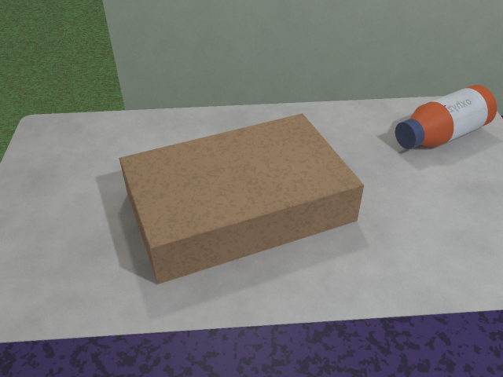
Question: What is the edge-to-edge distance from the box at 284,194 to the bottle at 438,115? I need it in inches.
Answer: approximately 3.7 inches

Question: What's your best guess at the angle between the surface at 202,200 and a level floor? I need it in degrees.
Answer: approximately 0 degrees

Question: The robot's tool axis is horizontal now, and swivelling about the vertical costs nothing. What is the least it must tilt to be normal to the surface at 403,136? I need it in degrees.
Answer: approximately 0 degrees

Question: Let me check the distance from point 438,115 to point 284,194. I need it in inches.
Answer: approximately 8.1 inches

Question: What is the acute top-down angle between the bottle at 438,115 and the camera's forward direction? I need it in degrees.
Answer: approximately 60 degrees

